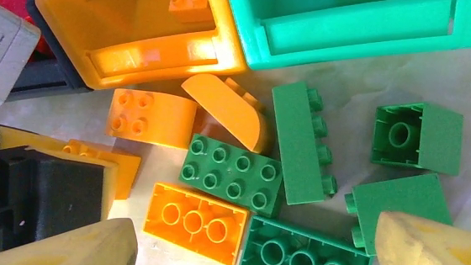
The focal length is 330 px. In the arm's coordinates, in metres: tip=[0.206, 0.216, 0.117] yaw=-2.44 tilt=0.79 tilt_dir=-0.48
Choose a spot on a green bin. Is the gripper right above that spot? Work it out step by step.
Green bin: pixel (357, 36)
Spot straight below the gripper: (322, 214)
Gap right in the image: about 0.032 m
Gap up in the image: about 0.088 m
Image right, in the arm's axes = (cos(yaw), sin(yaw)) = (cos(-2.44), sin(-2.44)) = (-0.764, -0.645)
Image up, in the arm's axes = (-sin(yaw), cos(yaw)) = (0.645, -0.764)
Move = gap right * image right + gap up * image up = 0.032 * (-0.764, -0.645) + 0.088 * (0.645, -0.764) = (0.032, -0.088) m
New position = tip + move = (0.206, 0.216) + (0.032, -0.088) = (0.238, 0.128) m
Distance to move = sqrt(0.032^2 + (-0.088)^2) = 0.094 m
Lined up (within 0.02 m)? 0.094 >= 0.02, so no
